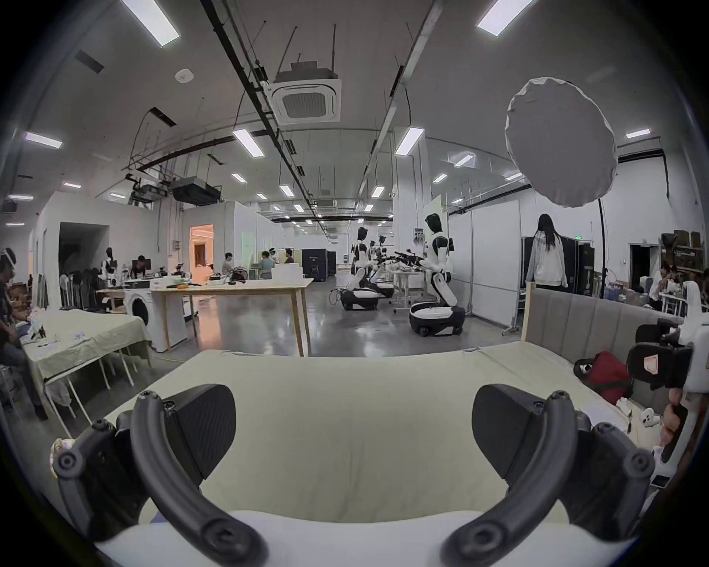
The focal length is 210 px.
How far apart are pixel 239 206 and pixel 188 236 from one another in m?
2.233

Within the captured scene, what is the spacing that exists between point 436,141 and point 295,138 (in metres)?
4.685

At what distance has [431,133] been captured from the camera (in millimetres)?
5252

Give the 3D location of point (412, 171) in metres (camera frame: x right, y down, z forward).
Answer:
(1.704, -3.357, 5.511)

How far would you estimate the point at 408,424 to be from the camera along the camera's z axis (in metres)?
0.539

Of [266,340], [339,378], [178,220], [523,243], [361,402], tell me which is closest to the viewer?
[361,402]

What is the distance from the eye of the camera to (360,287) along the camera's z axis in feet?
13.913

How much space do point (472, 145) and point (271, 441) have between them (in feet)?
27.718

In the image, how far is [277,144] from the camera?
12.371 ft

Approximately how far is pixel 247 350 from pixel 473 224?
3707mm

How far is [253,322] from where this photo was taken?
317.1 centimetres

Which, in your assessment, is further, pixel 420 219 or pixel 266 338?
pixel 420 219

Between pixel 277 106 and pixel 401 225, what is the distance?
4418 mm

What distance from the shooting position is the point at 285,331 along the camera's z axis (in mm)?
2792

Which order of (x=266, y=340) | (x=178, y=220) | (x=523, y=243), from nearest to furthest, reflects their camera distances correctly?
(x=266, y=340) < (x=523, y=243) < (x=178, y=220)

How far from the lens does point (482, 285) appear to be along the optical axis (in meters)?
2.902

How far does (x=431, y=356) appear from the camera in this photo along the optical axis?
1.019 meters

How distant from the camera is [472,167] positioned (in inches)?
261.81

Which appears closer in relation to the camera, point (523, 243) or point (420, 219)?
point (523, 243)

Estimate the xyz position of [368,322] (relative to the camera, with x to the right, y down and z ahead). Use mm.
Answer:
(206, 580, 3162)

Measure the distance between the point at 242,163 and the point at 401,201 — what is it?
242.94 inches

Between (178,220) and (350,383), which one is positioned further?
(178,220)

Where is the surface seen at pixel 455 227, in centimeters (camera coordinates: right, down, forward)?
(188.9, -106.6, 358.3)
